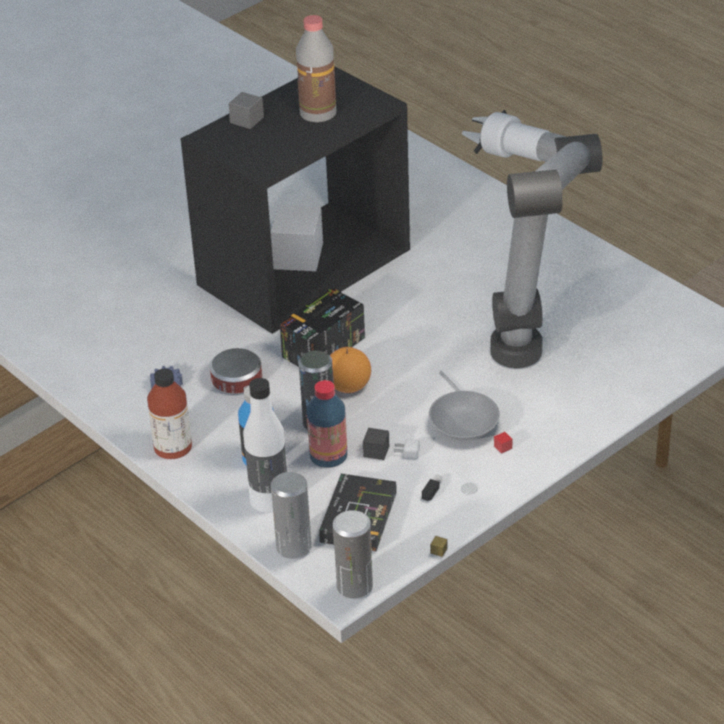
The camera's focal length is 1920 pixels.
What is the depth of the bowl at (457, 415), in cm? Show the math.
Actual span: about 11.2 cm
Edges: (428, 415), (499, 415)
Apparent span = 499 - 428 = 71 px
Depth = focal length * actual span / apparent span = 1920 * 11.2 / 71 = 302.9 cm
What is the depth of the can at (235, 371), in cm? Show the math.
Actual span: about 8.4 cm
Edges: (210, 371), (261, 371)
Apparent span = 261 - 210 = 51 px
Depth = focal length * actual span / apparent span = 1920 * 8.4 / 51 = 316.2 cm
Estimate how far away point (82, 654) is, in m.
3.879
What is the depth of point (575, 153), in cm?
315.2
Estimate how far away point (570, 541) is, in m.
4.079
